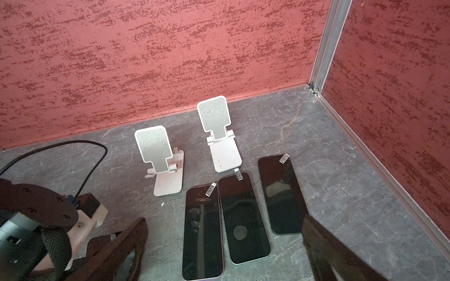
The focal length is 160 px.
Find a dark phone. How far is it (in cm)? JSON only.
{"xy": [249, 245], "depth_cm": 27.2}
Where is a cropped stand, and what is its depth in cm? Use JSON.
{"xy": [166, 158], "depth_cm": 34.1}
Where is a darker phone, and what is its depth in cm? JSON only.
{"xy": [202, 240], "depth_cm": 28.6}
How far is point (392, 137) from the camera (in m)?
0.339
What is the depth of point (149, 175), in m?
0.393
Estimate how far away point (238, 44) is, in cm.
43.1
